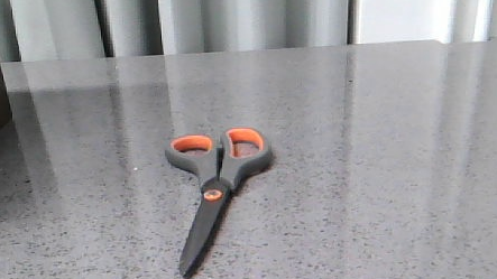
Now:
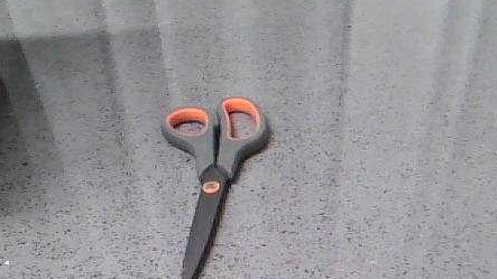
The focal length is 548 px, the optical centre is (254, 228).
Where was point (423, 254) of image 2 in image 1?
[432, 252]
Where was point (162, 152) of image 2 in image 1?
[164, 173]
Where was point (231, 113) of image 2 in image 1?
[235, 142]
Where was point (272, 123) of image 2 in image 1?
[275, 150]
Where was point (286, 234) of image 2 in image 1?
[289, 236]
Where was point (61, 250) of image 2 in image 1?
[55, 249]
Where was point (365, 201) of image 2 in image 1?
[370, 209]
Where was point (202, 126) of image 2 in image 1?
[206, 151]
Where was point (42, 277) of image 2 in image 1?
[33, 271]
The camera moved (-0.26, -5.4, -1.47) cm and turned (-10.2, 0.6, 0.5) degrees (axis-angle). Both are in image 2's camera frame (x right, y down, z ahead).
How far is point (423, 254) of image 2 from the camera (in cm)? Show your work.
Same point in image 1: (432, 252)
Lens distortion: small
Without the rotation = (432, 252) rotated by (10.2, -0.6, -0.5) degrees = (427, 153)
Disparity in y = 153 − 254 = -101 px
Pixels from centre = 153 − 228 = -75 px
Depth = (focal length × move down − pixels from centre × move ahead) / disparity = (548 × (-5.4) − (-75) × (-1.47)) / (-101) = (-2959.2 − 110.25) / (-101) = -3069.45 / (-101) = 30.4 cm
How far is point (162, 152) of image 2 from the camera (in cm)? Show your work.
Same point in image 1: (164, 173)
Lens distortion: small
Without the rotation = (164, 173) rotated by (10.2, -0.6, -0.5) degrees = (154, 72)
Disparity in y = 72 − 152 = -80 px
Pixels from centre = 72 − 228 = -156 px
Depth = (focal length × move down − pixels from centre × move ahead) / disparity = (548 × (-5.4) − (-156) × (-1.47)) / (-80) = (-2959.2 − 229.32) / (-80) = -3188.52 / (-80) = 39.9 cm
